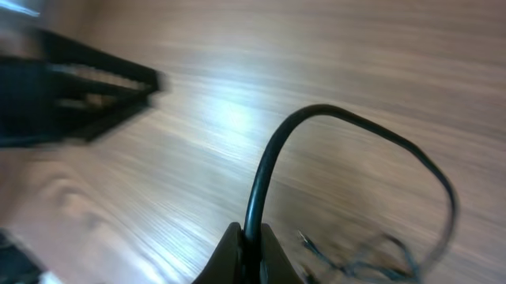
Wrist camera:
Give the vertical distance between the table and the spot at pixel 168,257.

Approximately 0.0 cm.

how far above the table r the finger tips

Approximately 31.6 cm.

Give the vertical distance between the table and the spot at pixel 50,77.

Approximately 32.8 cm.

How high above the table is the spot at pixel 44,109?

Approximately 32.9 cm.

